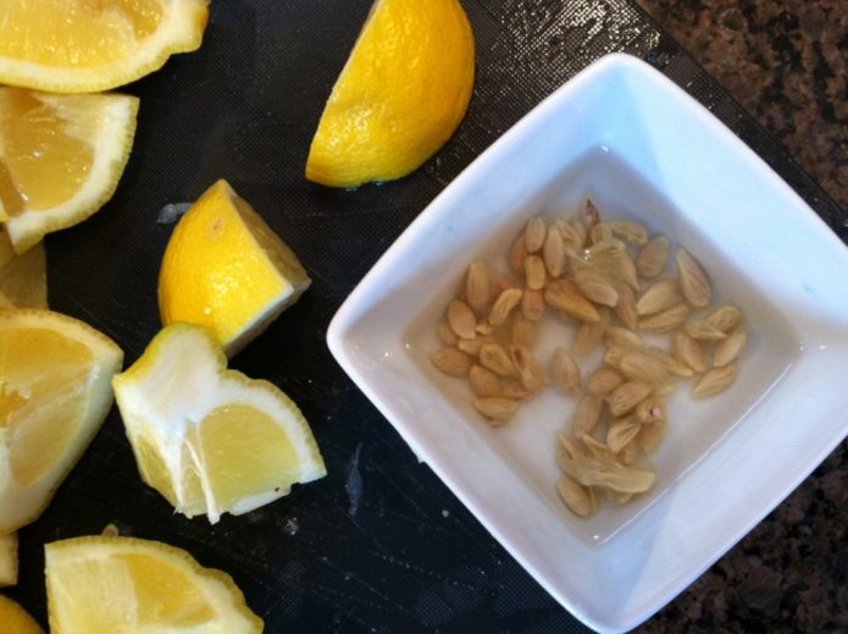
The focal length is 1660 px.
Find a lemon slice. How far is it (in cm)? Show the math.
Pixel: (210, 429)
Edges: (132, 365), (288, 490)
Size in pixels = √((288 − 132)² + (490 − 365)²) = 200 px
Physical size ≈ 4.4 cm
Distance = focal length × physical size ÷ size in pixels = 1660 × 4.4 ÷ 200 = 36.5 cm
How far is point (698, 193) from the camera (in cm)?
35.3
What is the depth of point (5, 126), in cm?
37.4
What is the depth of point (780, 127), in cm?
38.5
